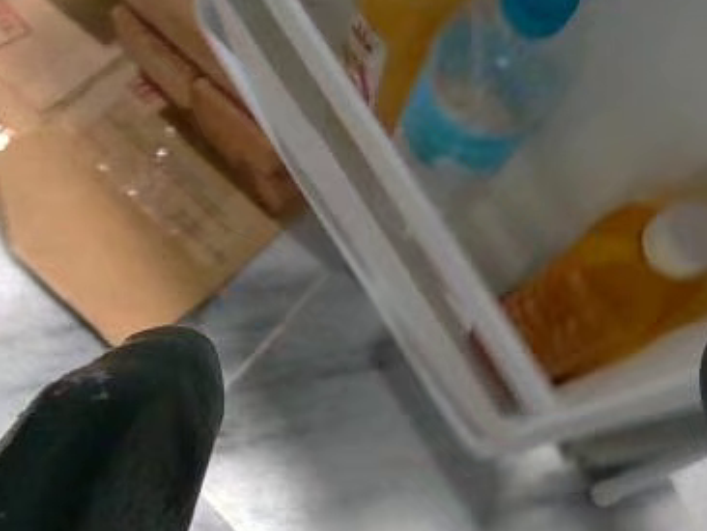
what's the real distance the spot at pixel <284, 211> to the spot at pixel <122, 416>
Answer in cm. No need to be exact. 67 centimeters.
what's the real distance the spot at pixel <209, 37> to the spot at pixel <109, 33>
Answer in cm. No need to be exact. 32 centimeters.
what's the real distance the spot at pixel <296, 12> to the spot at pixel <163, 107>
Answer in cm. No need to be exact. 40 centimeters.
Estimate depth: the spot at pixel <122, 416>. Answer in cm. No need to be exact. 7 centimeters.
By how much does the camera's distance to the spot at pixel <109, 33> exceed its distance to the spot at pixel <209, 37> in cm? No need to be exact. 28 centimeters.
